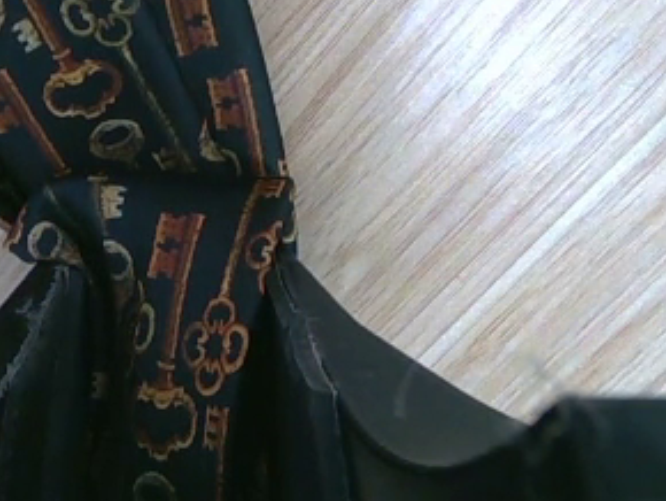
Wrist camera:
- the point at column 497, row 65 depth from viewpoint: 14.2 cm.
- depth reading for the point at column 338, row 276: 15.6 cm.
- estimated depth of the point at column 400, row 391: 8.5 cm.
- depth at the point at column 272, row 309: 12.1 cm.
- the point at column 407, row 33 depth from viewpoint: 13.9 cm.
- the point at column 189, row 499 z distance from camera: 12.2 cm.
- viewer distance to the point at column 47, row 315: 10.8 cm.
